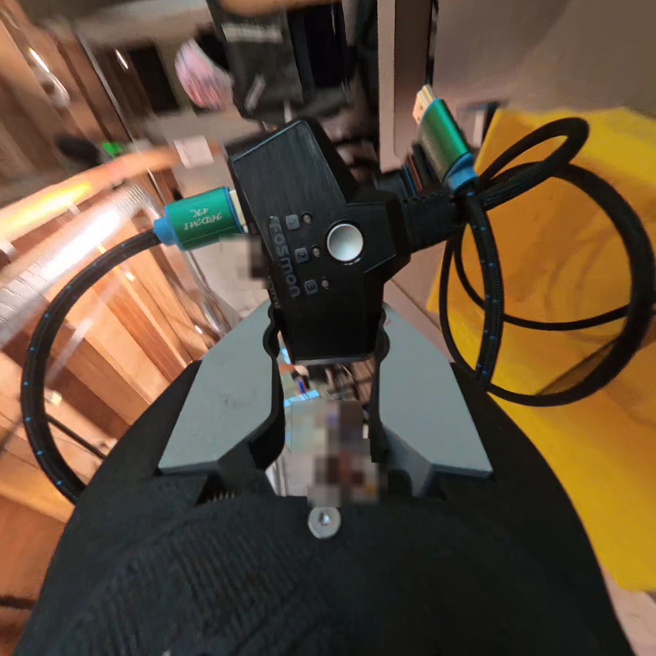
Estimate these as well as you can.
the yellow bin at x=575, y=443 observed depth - 24.9 cm.
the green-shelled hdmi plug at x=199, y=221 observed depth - 10.9 cm.
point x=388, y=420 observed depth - 7.2 cm.
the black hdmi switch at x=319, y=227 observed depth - 10.5 cm.
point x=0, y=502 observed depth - 202.5 cm.
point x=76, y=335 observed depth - 255.7 cm.
